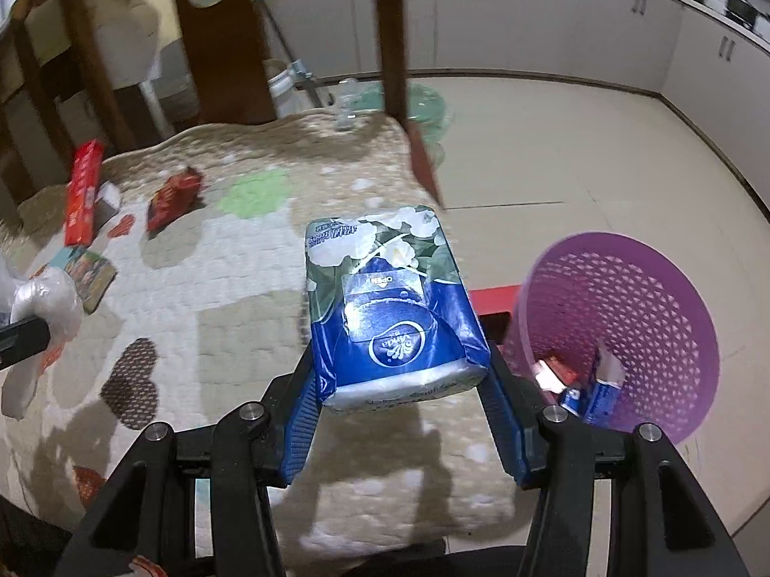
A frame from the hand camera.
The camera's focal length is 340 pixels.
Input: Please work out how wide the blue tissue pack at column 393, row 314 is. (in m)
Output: 0.051
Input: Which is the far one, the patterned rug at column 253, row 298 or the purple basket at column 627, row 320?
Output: purple basket
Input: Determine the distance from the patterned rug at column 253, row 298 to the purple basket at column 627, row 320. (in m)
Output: 0.388
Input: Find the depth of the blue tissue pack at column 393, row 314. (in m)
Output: 0.102
